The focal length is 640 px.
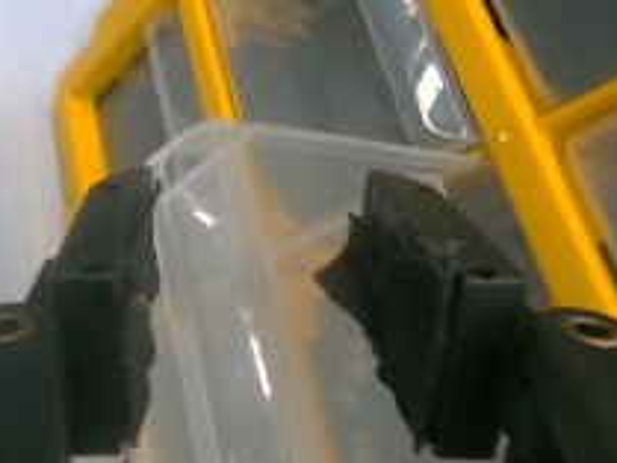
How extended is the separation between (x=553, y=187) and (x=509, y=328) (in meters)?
0.088

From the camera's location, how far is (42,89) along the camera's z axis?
0.322 meters

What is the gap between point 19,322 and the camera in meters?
0.070

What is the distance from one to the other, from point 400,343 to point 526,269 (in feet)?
0.272

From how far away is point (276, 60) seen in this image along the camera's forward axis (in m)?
0.231

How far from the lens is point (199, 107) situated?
0.806ft

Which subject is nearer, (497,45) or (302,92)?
(497,45)

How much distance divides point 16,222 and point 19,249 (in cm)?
1.3

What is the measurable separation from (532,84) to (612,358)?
0.368 ft

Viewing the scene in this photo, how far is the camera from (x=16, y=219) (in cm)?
28.5

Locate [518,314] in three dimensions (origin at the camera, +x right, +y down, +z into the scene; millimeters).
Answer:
(25, 10, 85)

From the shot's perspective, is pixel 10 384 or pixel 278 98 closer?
pixel 10 384

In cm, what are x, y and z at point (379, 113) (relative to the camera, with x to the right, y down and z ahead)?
(2.1, -3.6, 20.1)

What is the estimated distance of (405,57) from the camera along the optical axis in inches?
7.10

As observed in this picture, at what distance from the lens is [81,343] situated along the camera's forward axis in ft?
0.249

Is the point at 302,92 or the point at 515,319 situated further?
the point at 302,92

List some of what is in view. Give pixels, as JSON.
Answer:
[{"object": "pulled-out clear drawer", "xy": [264, 322]}]

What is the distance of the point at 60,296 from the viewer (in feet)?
0.244
